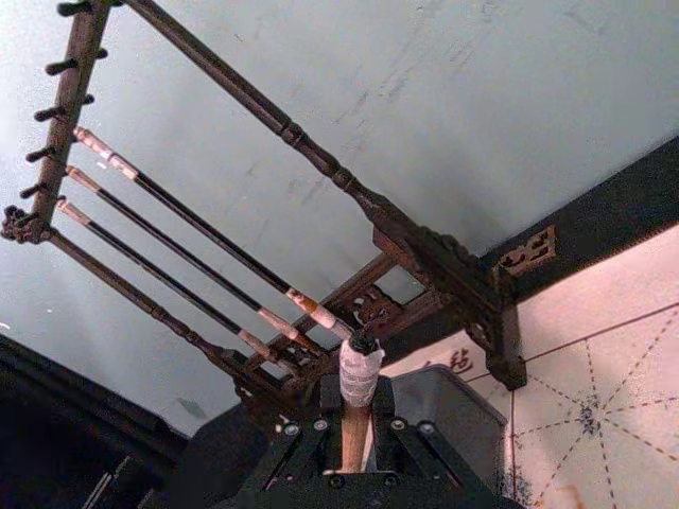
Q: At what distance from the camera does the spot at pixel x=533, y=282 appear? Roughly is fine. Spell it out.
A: three hundred eleven millimetres
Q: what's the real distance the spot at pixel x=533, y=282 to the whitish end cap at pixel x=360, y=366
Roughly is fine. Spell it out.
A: two hundred twenty-two millimetres
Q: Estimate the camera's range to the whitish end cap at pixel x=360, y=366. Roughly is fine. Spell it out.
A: one hundred thirty-nine millimetres
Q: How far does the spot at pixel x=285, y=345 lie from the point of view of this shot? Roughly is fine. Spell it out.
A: three hundred seventy-nine millimetres
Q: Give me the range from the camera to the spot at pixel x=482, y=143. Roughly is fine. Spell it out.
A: three hundred thirty-six millimetres
